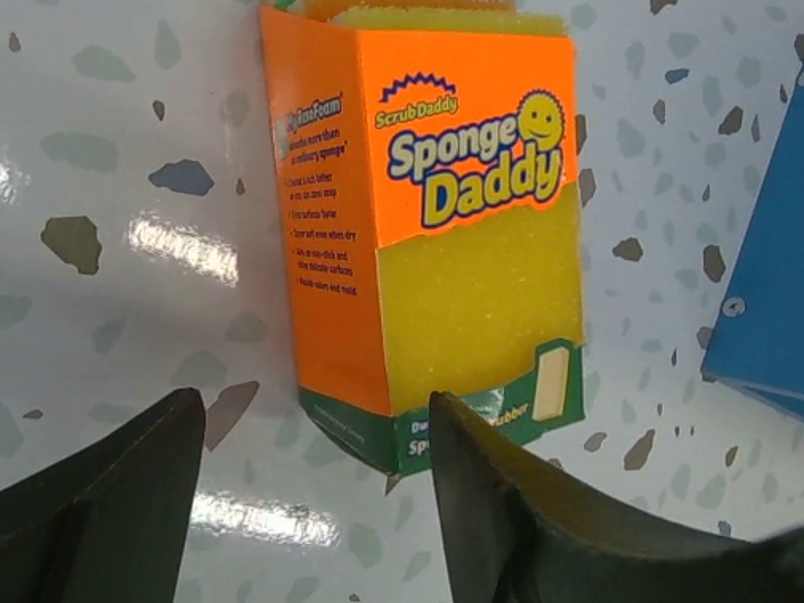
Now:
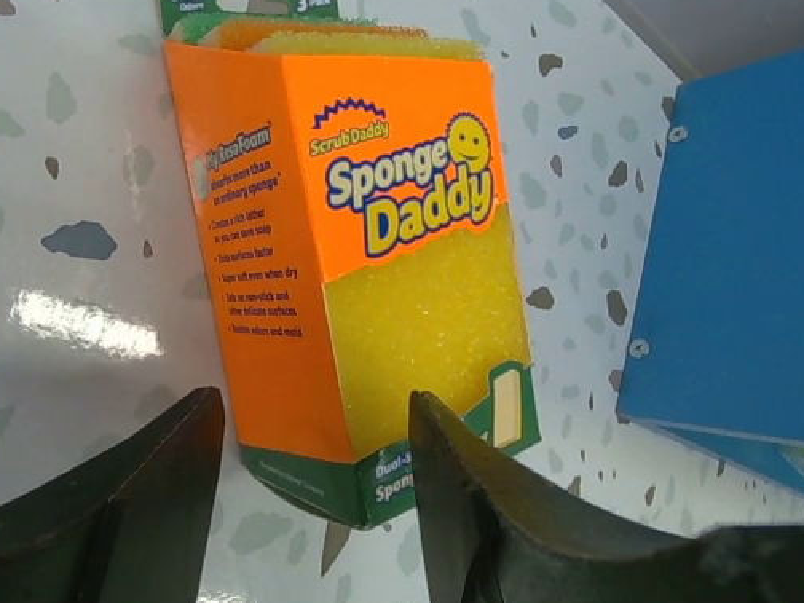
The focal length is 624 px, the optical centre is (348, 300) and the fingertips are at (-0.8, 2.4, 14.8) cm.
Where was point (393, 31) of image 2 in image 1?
[477, 2]
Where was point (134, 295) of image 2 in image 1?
[227, 230]
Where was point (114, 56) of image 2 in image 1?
[215, 4]
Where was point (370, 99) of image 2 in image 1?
[441, 74]
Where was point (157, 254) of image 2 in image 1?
[248, 192]
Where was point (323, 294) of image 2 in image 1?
[375, 259]
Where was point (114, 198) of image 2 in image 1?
[212, 139]
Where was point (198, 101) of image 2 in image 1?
[283, 65]
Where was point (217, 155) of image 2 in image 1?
[296, 118]
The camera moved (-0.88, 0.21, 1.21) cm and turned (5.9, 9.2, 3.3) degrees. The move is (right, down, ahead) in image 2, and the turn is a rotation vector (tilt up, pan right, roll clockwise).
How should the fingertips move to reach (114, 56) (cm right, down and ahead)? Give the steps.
Match in image 1: (215, 4)
Lens distortion: small
Corrected for the turn = (215, 4) rotated by (-5.9, -9.2, -3.3) degrees = (98, 78)
Disparity in y = 78 - 56 = 22 px
Pixels from centre = 78 - 300 = -222 px
Depth = (focal length × move down - pixels from centre × move ahead) / disparity = (624 × 0.21 - (-222) × 1.21) / 22 = (131.04 - (-268.62)) / 22 = 399.66 / 22 = 18.2 cm
Right of the camera = (x - centre x) × depth / focal length = (114 - 348) × 18.2 / 624 = -6.8 cm
Down from the camera = (y - centre y) × depth / focal length = (56 - 300) × 18.2 / 624 = -7.1 cm
From the fingertips = (right, down, depth) - fingertips = (-6.8, -7.1, 18.2) - (-0.8, 2.4, 14.8) = (-6.0, -9.5, 3.4) cm
Is that point where the fingertips would close? no
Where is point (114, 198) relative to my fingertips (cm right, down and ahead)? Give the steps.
Match in image 1: (212, 139)
Lens distortion: small, but the parallax is too slight for a reliable depth
Estimated depth ≈ 18.2 cm
Right of the camera = (x - centre x) × depth / focal length = (114 - 348) × 18.2 / 624 = -6.8 cm
Down from the camera = (y - centre y) × depth / focal length = (198 - 300) × 18.2 / 624 = -3.0 cm
From the fingertips = (right, down, depth) - fingertips = (-6.8, -3.0, 18.2) - (-0.8, 2.4, 14.8) = (-6.0, -5.4, 3.4) cm
Is that point where the fingertips would close? no
